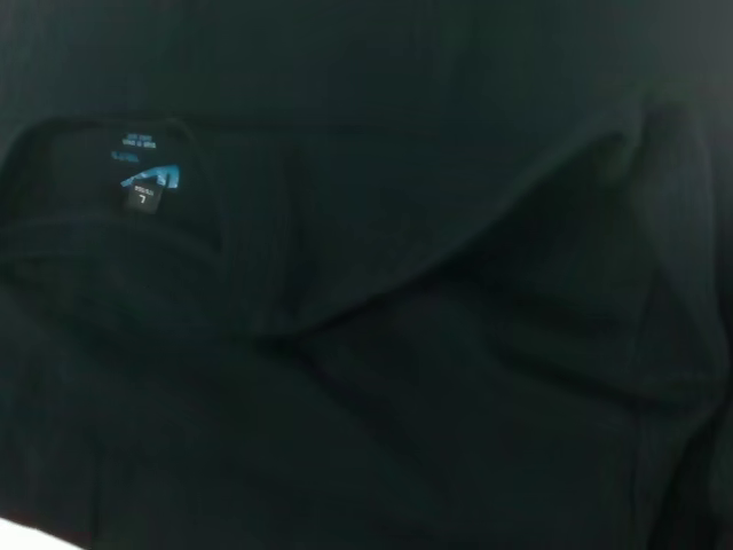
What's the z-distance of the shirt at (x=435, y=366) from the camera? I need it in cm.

24.1 cm

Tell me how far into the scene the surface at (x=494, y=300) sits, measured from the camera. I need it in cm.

24.2 cm

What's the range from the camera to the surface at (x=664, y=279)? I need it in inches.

8.7 in

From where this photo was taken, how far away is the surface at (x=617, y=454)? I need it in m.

0.209 m

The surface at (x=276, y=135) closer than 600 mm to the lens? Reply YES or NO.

YES

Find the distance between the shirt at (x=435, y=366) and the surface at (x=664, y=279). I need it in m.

0.079 m

